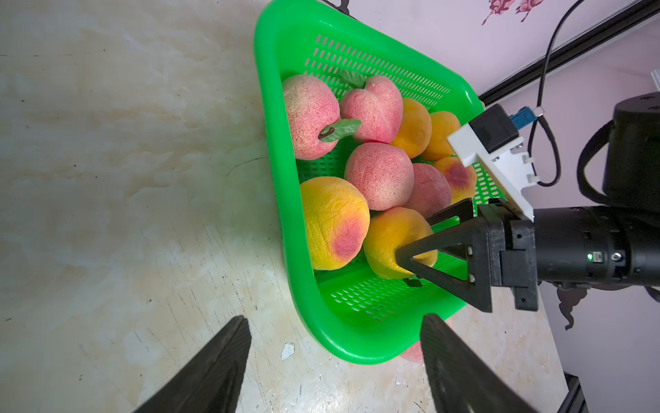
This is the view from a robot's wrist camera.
where is the pink peach at column 379, row 165 relative to the green basket at column 363, row 313 in camera left/right, up/down, forward/back terms? No need to be exact. -> 2 cm right / 11 cm up / 5 cm forward
Would the pink peach turn out too wide for fingers spreading to 5.4 cm? True or false? -> True
